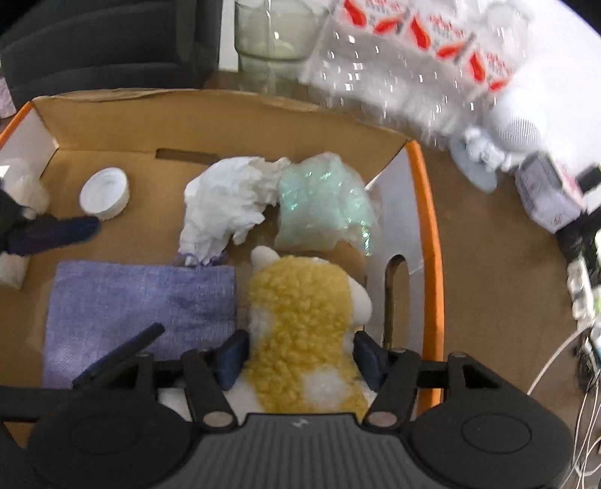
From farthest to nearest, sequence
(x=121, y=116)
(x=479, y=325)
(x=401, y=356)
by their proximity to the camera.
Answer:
1. (x=479, y=325)
2. (x=121, y=116)
3. (x=401, y=356)

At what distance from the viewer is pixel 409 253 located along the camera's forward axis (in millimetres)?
152

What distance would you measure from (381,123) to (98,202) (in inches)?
11.57

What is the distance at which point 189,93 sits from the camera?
5.41 inches

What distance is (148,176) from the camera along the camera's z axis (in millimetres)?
185

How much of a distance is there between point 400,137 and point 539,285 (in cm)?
27.9

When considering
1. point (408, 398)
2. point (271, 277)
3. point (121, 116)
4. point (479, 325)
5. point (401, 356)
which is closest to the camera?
point (408, 398)

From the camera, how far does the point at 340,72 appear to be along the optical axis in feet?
0.762

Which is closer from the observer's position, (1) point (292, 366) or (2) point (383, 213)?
(1) point (292, 366)

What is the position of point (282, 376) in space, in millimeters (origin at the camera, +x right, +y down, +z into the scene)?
(-7, 37, 93)

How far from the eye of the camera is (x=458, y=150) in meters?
0.293

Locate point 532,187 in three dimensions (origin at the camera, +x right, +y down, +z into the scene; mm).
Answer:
(336, -121, 291)

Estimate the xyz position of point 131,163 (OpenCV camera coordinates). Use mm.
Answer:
(-139, -87, 183)

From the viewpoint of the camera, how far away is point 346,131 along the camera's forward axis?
6.43 inches

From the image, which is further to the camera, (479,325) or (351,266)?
(479,325)

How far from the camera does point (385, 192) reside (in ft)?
0.607

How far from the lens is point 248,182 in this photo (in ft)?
0.542

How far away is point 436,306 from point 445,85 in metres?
0.241

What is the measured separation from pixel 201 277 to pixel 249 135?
0.098 m

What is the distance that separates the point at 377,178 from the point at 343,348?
0.462ft

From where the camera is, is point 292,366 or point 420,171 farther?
point 420,171

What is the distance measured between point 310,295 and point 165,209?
0.136 metres

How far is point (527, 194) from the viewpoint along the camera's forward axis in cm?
30.2
